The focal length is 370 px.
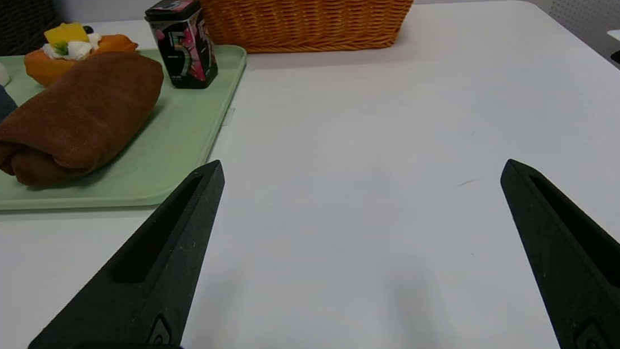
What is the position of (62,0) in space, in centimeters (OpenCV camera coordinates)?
(-38.4, -26.9, 60.0)

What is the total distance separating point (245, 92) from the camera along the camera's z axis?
1.266 feet

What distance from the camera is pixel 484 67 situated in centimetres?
39.9

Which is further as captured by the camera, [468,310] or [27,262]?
[27,262]

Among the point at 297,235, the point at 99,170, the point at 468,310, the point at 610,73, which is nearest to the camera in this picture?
the point at 468,310

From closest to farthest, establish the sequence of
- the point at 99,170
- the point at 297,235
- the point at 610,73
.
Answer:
1. the point at 297,235
2. the point at 99,170
3. the point at 610,73

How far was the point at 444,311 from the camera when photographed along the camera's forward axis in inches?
7.09

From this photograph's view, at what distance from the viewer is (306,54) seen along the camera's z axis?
0.46m

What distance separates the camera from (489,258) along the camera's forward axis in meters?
0.20

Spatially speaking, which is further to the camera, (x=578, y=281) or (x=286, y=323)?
(x=286, y=323)

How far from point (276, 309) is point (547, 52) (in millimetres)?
432

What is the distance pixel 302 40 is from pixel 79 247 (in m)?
0.33

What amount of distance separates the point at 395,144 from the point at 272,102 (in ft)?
0.44

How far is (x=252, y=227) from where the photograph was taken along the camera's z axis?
236 millimetres

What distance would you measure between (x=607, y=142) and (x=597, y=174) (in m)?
0.05

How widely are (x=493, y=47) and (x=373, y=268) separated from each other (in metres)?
0.37

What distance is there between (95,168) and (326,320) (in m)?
0.21

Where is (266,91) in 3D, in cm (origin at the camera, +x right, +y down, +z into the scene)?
(-4.4, -8.5, 38.5)

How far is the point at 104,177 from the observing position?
289 millimetres

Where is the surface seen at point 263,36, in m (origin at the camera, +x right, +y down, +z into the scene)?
(-0.056, -0.165, 0.449)

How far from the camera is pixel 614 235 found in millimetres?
206

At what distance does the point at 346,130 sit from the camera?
1.040ft

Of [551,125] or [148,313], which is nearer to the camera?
[148,313]
